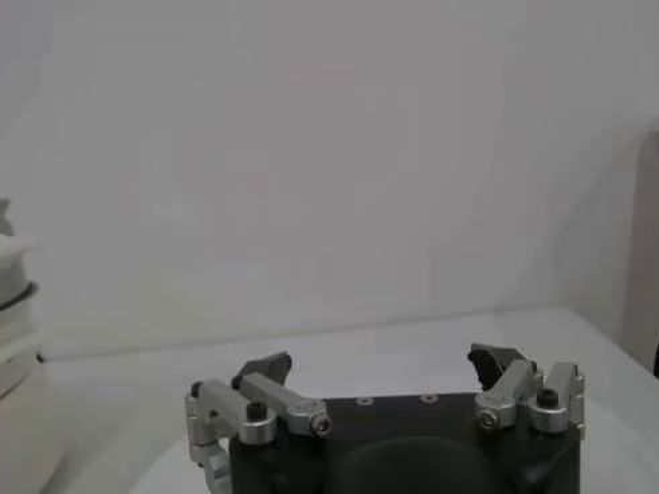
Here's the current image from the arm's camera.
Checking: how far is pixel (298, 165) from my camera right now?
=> Maybe 54.6 centimeters.
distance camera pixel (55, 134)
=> 57.3 centimeters.
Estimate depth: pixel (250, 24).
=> I'd estimate 51.2 centimeters.
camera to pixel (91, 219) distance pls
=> I'd estimate 59.6 centimeters.
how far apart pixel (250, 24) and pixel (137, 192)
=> approx 24.9 centimeters
